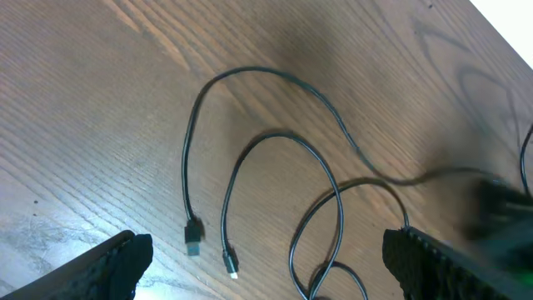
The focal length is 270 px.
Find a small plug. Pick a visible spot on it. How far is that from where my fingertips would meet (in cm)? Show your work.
Where the fingertips would meet: at (265, 246), depth ≈ 9.5 cm
Small plug: at (193, 229), depth ≈ 28.2 cm
Ahead = object depth − fingertip depth = 28.2 − 9.5 = 18.7 cm
Right of the fingertips ≈ -7.7 cm
Down from the fingertips ≈ 4.9 cm
Total distance = √(ahead² + right² + down²) = √(18.7² + (-7.7)² + 4.9²) = 20.8 cm
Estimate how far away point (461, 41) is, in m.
0.397
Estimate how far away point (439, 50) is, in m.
0.384
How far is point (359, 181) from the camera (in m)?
0.341
